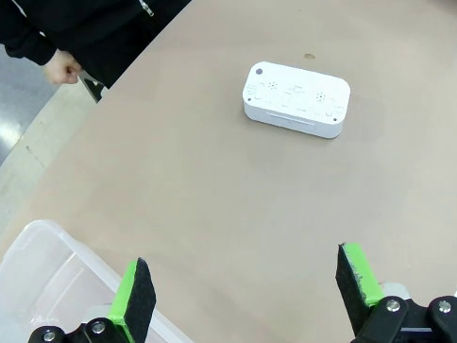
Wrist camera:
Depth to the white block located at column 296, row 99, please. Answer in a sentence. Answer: The range from the camera to the white block located at column 296, row 99 is 423 mm.
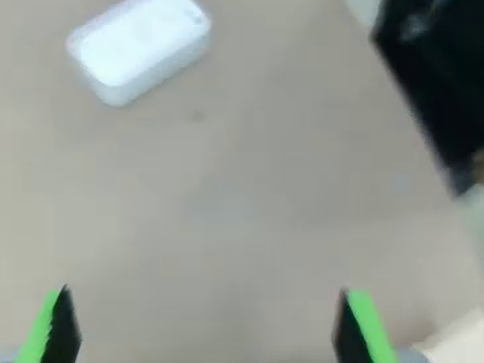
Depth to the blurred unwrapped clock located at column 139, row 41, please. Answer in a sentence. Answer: The range from the camera to the blurred unwrapped clock located at column 139, row 41 is 467 mm.
